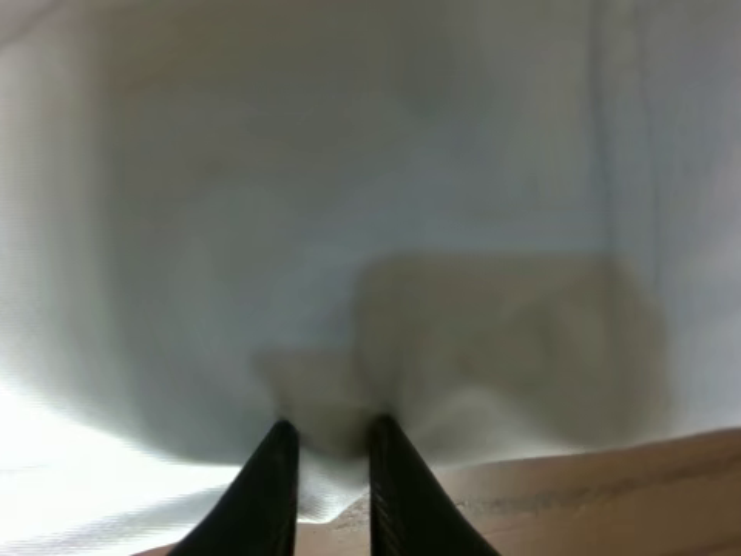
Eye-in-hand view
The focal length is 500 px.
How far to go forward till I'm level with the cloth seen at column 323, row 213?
8 millimeters
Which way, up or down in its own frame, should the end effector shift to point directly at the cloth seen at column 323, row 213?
up
